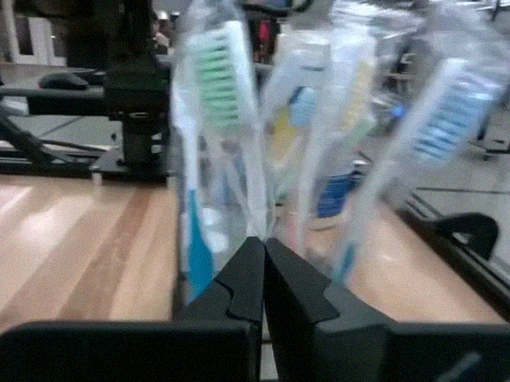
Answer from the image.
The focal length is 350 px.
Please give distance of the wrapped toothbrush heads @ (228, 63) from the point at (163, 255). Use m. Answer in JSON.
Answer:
{"value_m": 0.254}
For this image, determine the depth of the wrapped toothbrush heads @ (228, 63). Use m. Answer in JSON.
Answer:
{"value_m": 0.118}
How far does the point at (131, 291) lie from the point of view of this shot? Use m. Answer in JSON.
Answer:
{"value_m": 0.279}
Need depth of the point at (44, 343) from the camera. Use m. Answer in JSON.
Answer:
{"value_m": 0.033}
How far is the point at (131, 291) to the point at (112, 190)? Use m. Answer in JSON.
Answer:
{"value_m": 0.224}
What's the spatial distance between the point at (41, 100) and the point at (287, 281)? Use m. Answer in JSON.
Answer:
{"value_m": 0.949}
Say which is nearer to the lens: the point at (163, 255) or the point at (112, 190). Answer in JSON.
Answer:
{"value": "point at (163, 255)"}
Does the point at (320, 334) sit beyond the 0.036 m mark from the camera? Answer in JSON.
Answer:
{"value": true}
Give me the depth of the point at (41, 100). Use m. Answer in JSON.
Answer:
{"value_m": 0.816}
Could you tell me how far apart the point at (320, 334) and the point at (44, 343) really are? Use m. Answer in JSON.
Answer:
{"value_m": 0.040}
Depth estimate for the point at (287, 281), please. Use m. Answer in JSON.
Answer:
{"value_m": 0.075}
